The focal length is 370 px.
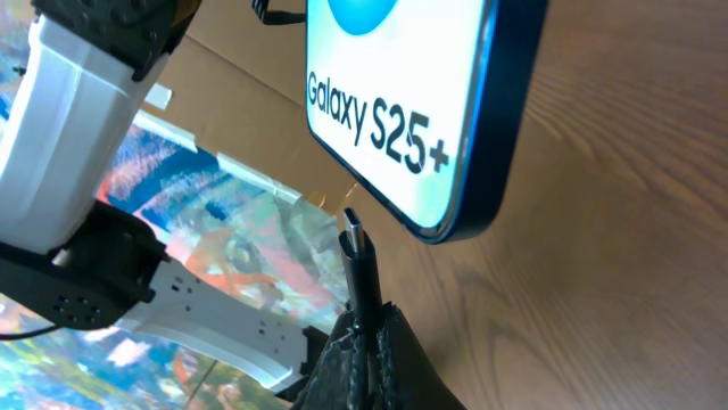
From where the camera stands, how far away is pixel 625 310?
1.059 feet

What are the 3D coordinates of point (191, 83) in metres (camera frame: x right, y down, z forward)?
(-0.382, -0.270, 0.830)

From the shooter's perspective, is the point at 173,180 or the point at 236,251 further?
the point at 236,251

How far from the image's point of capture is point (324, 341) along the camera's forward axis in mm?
464

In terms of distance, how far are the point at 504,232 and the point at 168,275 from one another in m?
0.39

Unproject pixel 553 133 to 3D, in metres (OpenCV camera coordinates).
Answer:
(0.255, -0.092, 0.485)

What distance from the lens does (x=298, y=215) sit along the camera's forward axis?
104.4cm

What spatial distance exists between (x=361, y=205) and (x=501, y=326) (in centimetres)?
52.2

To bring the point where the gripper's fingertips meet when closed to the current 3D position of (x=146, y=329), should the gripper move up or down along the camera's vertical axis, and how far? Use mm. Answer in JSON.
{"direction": "down", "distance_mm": 83}

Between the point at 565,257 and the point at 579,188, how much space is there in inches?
3.30

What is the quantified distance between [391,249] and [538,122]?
327 mm

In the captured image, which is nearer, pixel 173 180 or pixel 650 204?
pixel 650 204

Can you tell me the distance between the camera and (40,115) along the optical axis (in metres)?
0.21

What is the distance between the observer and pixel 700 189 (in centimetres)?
31.8

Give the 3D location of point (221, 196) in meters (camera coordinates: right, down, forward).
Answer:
(-0.372, -0.018, 0.986)

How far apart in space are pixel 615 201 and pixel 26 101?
48.5cm

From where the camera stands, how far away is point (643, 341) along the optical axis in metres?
0.30

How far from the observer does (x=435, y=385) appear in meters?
0.06

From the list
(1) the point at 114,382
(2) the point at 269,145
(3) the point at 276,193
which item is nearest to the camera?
(2) the point at 269,145

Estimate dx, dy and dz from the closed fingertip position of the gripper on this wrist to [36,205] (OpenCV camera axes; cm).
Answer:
(-22.2, -3.3, 15.6)

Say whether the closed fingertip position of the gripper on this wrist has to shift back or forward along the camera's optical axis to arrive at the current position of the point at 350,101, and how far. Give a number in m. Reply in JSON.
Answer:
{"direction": "back", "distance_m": 0.019}

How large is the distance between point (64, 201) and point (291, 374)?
0.28 meters

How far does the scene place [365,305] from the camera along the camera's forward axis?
8.5 cm

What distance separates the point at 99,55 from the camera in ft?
0.66

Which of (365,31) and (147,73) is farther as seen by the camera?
(147,73)

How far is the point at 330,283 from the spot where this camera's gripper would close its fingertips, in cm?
109.2

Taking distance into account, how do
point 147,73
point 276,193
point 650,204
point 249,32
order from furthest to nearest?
point 276,193 > point 249,32 > point 650,204 > point 147,73
